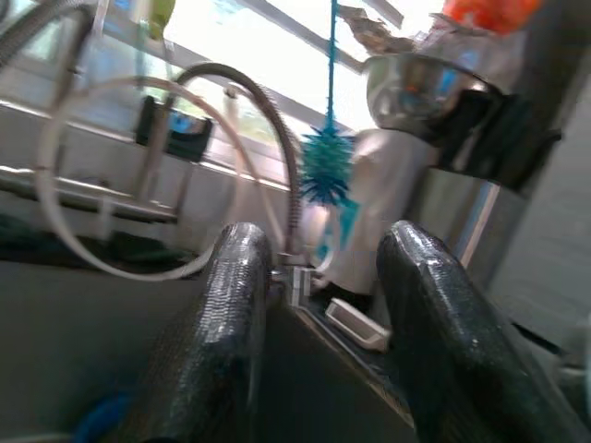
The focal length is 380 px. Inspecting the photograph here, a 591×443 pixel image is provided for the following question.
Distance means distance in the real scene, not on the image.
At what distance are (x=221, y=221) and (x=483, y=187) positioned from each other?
1.109 ft

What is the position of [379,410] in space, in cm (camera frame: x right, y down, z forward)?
(8.0, 18.2, 35.4)

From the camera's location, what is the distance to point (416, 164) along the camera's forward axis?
1.631ft

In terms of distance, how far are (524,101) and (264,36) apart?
0.353 m

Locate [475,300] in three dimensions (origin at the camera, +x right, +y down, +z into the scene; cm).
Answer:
(3.2, 1.4, 6.5)

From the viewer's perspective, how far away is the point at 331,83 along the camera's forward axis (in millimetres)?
431

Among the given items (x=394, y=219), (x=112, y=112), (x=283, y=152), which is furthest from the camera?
(x=394, y=219)

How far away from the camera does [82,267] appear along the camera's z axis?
389mm

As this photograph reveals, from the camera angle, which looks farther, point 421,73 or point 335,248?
point 335,248

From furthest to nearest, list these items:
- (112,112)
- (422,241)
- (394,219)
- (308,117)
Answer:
1. (308,117)
2. (394,219)
3. (112,112)
4. (422,241)

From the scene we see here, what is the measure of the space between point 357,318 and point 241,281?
0.402 meters

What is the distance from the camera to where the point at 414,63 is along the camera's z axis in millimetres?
458

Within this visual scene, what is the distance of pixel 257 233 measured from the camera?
0.318 ft

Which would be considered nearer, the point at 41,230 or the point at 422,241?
the point at 422,241

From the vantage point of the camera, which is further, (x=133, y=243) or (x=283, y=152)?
(x=133, y=243)

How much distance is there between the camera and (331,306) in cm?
47.5

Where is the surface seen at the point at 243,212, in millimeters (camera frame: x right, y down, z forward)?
(-78, -14, 529)

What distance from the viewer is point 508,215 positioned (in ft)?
1.492

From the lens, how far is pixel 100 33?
34.4cm

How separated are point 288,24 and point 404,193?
0.289 metres

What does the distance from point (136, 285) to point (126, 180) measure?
125mm

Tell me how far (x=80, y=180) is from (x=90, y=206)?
0.051 meters

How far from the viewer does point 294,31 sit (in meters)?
0.530
